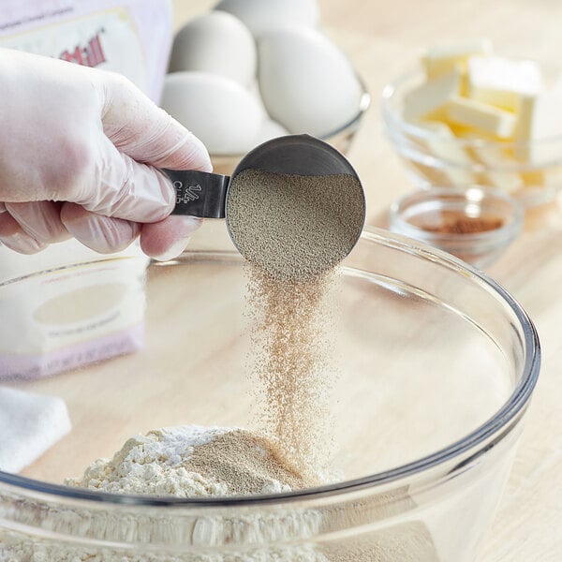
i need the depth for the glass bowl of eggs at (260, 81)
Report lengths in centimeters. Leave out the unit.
68.7
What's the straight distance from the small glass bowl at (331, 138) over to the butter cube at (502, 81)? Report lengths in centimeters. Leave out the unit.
11.9
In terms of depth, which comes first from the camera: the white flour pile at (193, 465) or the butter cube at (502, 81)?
white flour pile
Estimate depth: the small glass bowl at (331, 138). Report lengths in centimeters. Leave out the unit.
64.2
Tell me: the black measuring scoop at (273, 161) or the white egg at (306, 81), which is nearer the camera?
black measuring scoop
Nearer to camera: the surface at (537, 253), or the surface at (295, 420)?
surface at (295, 420)
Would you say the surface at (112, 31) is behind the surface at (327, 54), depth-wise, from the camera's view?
no
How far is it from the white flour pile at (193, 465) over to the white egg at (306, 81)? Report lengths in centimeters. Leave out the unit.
25.2
